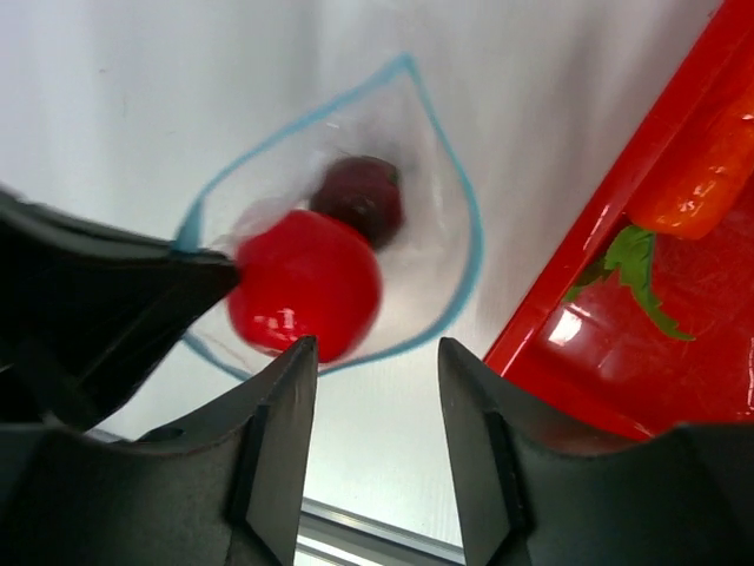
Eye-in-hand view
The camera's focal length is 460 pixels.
the glossy red tomato-like fruit seen at (304, 283) axial distance ahead of gripper: 5.0 cm
fingertip-to-dark purple fruit seen at (359, 195) distance: 11.8 cm
the glossy red tomato-like fruit seen at (304, 283) offset left or right of the jaws: 3.2 cm to the left
Euclidean distance to the carrot-like toy seen at (695, 177) from fingertips: 16.3 cm
